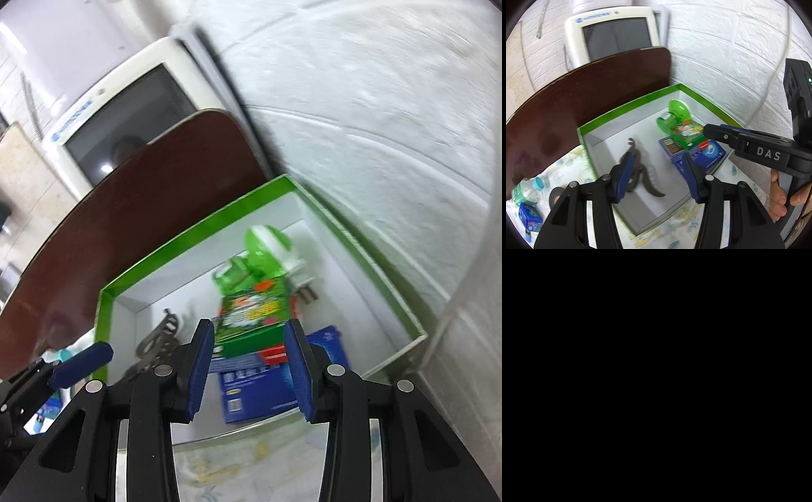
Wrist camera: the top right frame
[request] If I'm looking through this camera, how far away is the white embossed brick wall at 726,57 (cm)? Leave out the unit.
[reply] 18
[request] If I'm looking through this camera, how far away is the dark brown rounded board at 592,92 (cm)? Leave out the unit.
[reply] 18
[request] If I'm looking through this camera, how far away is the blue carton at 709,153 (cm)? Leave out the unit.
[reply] 21
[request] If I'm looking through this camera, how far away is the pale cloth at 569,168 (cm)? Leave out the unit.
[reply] 19
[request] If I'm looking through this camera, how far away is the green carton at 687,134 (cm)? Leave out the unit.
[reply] 20
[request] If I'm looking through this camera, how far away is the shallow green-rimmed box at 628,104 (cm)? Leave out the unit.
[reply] 23
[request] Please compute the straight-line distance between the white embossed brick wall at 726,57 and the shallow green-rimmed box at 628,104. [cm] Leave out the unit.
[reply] 23
